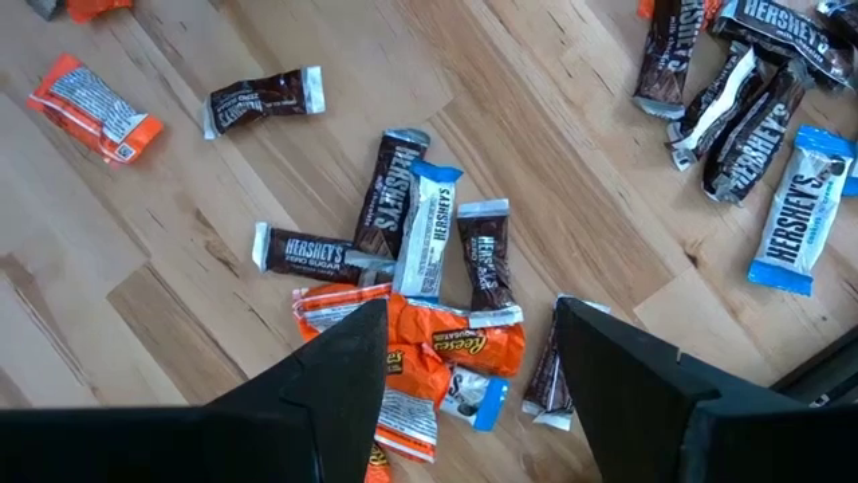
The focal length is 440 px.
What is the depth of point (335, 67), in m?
0.271
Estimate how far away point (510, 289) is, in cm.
26.3
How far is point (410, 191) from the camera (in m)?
0.258
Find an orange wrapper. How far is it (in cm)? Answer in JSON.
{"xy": [73, 98], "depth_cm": 26.6}
